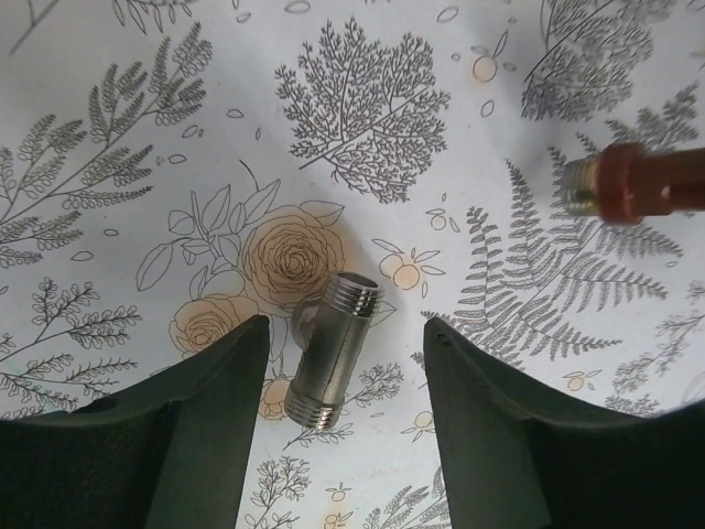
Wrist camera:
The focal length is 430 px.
Prompt: From this vantage point, how far off is the held faucet at column 644, row 185? No need to be exact. Don't use digits.
Response: one hundred twenty-eight millimetres

Prompt: is the silver threaded T-fitting at column 331, row 351 nearer to camera compared to the spot at column 387, row 247
Response: yes

Prompt: Depth difference? the spot at column 555, row 257 vs. the spot at column 610, row 153. No need to be exact. Don't use digits.
Response: forty-two millimetres

Prompt: what depth is the spot at column 433, row 195 at
No need to be exact. Don't use digits.
Response: one hundred sixty-two millimetres

Prompt: How far into the scene is the spot at column 630, row 57, counting from the camera? No need to be exact. Don't use digits.
Response: one hundred sixty millimetres

Prompt: Can you estimate how far the held faucet at column 644, row 185 is from the silver threaded T-fitting at column 331, row 351? No need to be exact. Don't use digits.
Response: one hundred nine millimetres

Prompt: Is the spot at column 181, row 401 further away from the camera than the spot at column 116, row 165?
Response: no

